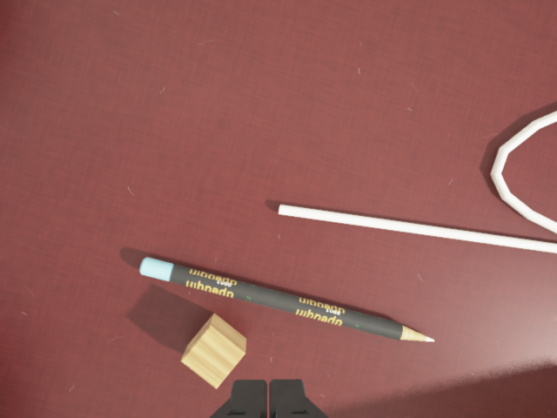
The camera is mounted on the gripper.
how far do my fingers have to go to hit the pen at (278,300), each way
0.005 metres to the right / 0.004 metres up / 0.089 metres forward
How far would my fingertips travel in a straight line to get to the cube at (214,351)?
about 0.081 metres
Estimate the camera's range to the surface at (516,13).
about 0.208 metres
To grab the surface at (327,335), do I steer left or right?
right
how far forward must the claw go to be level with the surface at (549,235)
about 0.103 metres
